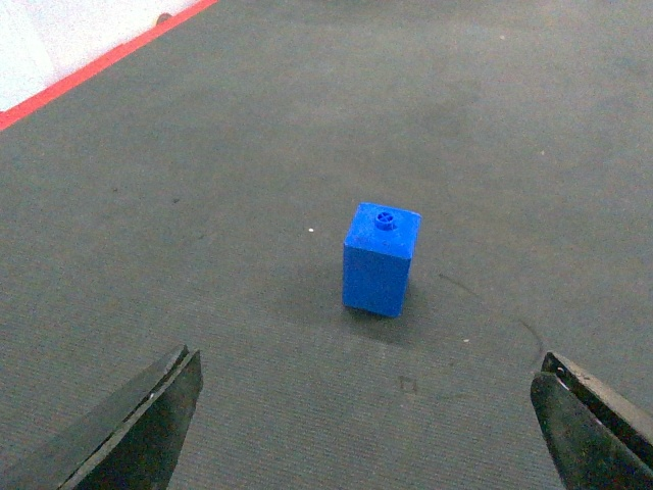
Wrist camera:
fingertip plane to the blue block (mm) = 169
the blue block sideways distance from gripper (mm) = 24 to the right
